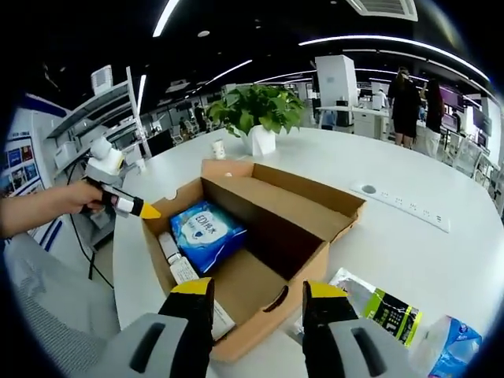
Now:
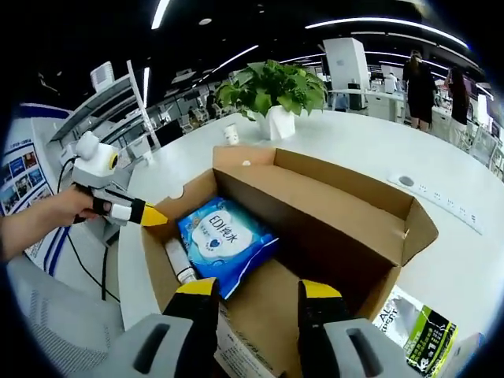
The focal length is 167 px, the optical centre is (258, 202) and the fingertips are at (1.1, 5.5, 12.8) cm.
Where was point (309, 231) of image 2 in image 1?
[273, 226]
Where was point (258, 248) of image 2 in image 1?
[230, 236]
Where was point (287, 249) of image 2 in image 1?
[253, 238]
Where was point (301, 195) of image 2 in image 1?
[270, 200]
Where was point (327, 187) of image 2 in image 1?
[293, 195]
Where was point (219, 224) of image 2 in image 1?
[203, 221]
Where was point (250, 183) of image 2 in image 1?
[230, 190]
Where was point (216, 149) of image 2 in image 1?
[204, 161]
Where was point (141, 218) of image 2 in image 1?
[140, 212]
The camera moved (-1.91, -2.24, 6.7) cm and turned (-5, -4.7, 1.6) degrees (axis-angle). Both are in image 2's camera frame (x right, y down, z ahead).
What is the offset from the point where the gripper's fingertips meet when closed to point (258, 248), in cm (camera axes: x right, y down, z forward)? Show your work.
Same point in image 1: (230, 236)
Lens distortion: small
Corrected for the turn = (230, 236) rotated by (5, 4.7, -1.6) degrees = (245, 221)
Parallax in y = 221 - 248 = -27 px
Pixels from centre = 221 - 202 = 19 px
Depth = (focal length * move down - pixels from centre * move ahead) / parallax = (167 * (-2.24) - 19 * 6.7) / (-27) = (-374.08 - 127.3) / (-27) = -501.38 / (-27) = 18.6 cm
Right of the camera = (x - centre x) * depth / focal length = (258 - 258) * 18.6 / 167 = 0.0 cm
Down from the camera = (y - centre y) * depth / focal length = (248 - 202) * 18.6 / 167 = 5.1 cm
Offset = (right, down, depth) - fingertips = (0.0, 5.1, 18.6) - (1.1, 5.5, 12.8) = (-1.1, -0.4, 5.8) cm
Between the fingers? no
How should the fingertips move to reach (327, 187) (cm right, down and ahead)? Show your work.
Same point in image 1: (293, 195)
Lens distortion: too large to triangulate
Depth by eye: about 26.1 cm
Right of the camera: about 11.6 cm
Down from the camera: about -2.5 cm
Offset = (right, down, depth) - fingertips = (11.6, -2.5, 26.1) - (1.1, 5.5, 12.8) = (10.5, -8.0, 13.3) cm
Between the fingers? no
